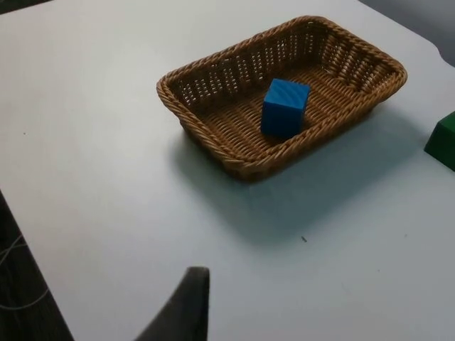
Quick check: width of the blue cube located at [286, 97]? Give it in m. 0.050m.
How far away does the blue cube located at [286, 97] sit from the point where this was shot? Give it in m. 0.537m.
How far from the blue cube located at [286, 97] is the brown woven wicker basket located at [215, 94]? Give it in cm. 11.7cm.
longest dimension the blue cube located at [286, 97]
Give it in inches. 2.8in.
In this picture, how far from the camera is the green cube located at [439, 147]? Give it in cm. 55.4cm.
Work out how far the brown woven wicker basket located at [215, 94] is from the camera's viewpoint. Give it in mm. 609mm.
